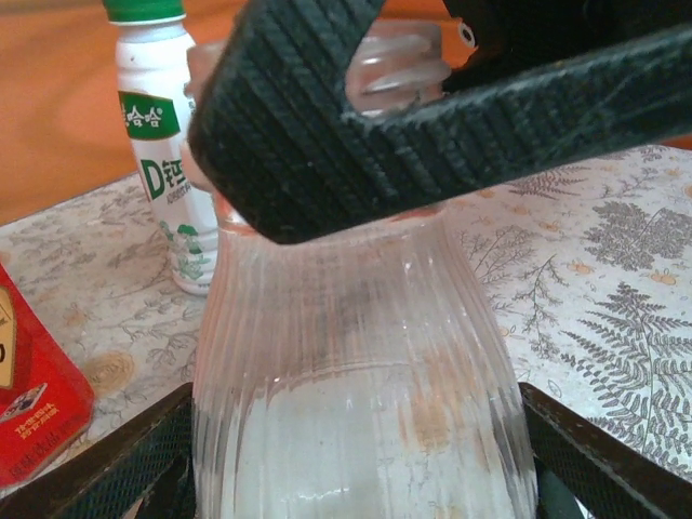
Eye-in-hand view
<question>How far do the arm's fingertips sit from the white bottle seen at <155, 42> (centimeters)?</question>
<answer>approximately 22.3 cm</answer>
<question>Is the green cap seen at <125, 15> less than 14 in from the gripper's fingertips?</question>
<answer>yes</answer>
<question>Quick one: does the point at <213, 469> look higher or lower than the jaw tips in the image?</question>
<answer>lower</answer>
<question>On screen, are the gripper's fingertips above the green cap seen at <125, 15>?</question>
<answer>no</answer>
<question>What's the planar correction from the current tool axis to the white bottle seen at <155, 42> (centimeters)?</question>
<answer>left: 10.6 cm and up: 7.6 cm</answer>
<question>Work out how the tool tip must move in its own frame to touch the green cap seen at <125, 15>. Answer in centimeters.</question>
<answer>left: 11.8 cm, up: 8.9 cm and forward: 17.7 cm</answer>
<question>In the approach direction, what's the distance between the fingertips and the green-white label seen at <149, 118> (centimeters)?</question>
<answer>approximately 17.8 cm</answer>
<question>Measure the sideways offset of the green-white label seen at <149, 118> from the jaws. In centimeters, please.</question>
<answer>left: 11.6 cm</answer>
